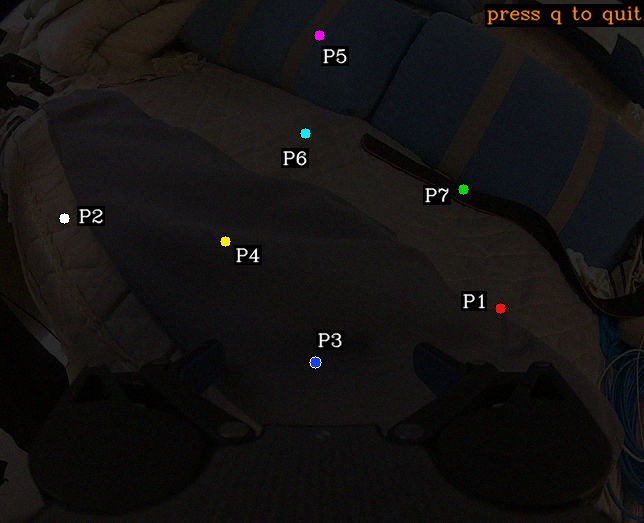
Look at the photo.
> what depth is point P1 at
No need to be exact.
The camera is 29 cm from point P1.
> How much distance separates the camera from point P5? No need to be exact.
48 cm or so.
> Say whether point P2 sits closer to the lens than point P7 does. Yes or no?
yes
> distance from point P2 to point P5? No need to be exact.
Close to 58 cm.
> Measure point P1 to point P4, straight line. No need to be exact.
I'd say 29 cm.
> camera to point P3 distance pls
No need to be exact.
Its depth is about 16 cm.
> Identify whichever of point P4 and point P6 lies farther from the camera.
Point P6.
